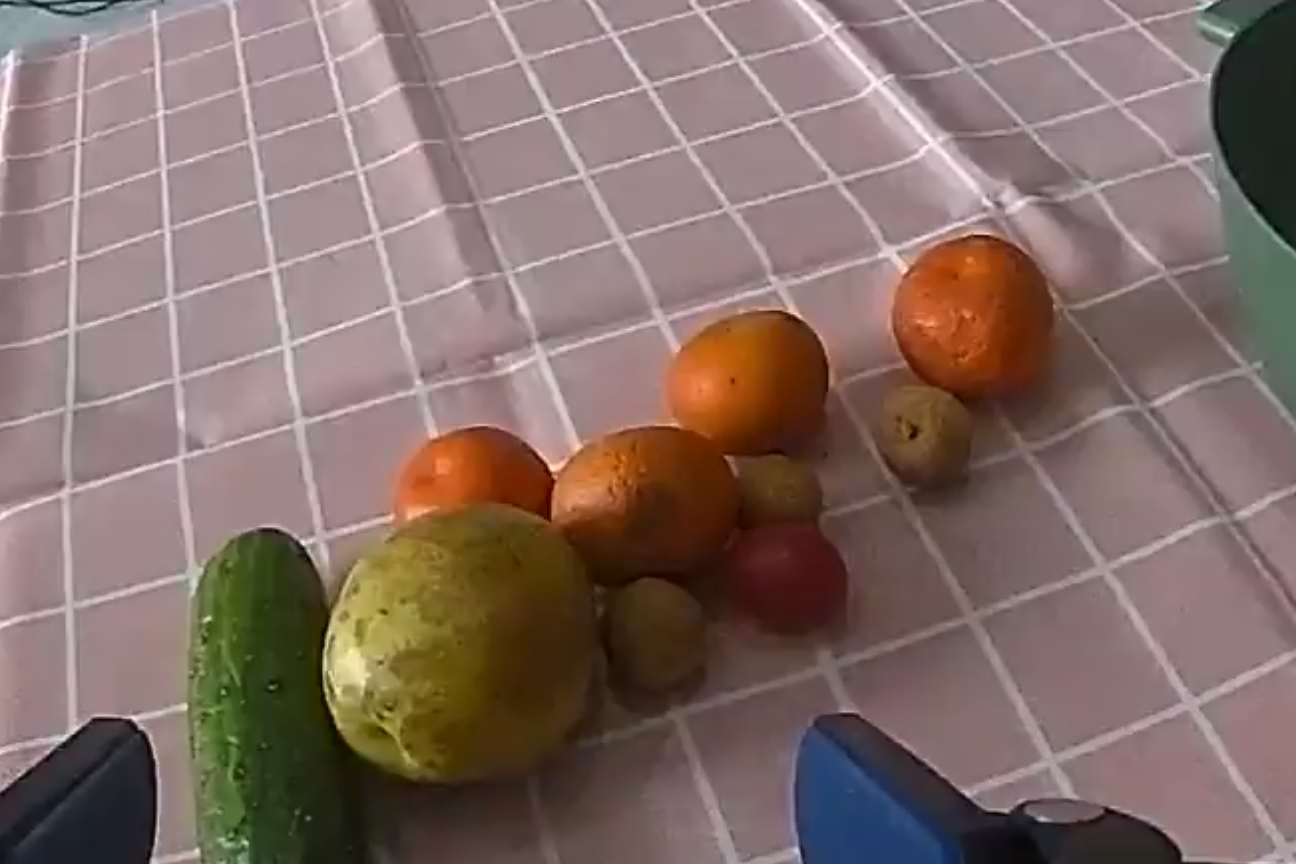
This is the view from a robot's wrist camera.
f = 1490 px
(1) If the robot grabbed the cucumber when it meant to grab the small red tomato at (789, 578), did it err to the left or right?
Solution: left
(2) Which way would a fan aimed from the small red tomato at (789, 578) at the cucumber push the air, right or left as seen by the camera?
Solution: left
